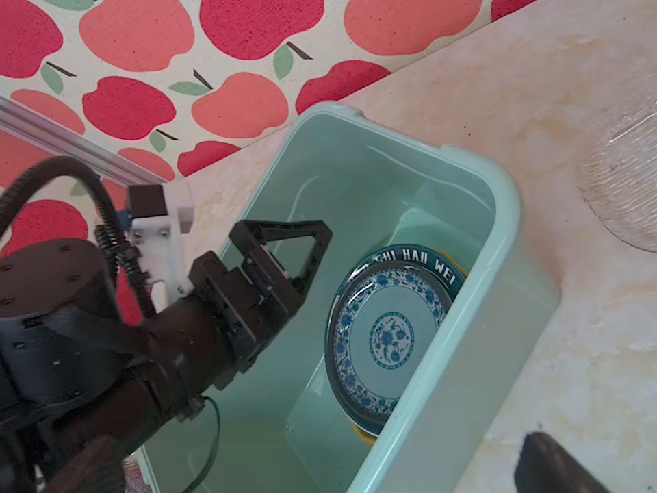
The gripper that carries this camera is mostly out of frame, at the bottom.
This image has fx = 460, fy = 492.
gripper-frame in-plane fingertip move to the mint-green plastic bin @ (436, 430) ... Right by 9 centimetres and down by 20 centimetres.
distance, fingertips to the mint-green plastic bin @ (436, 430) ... 27 centimetres.
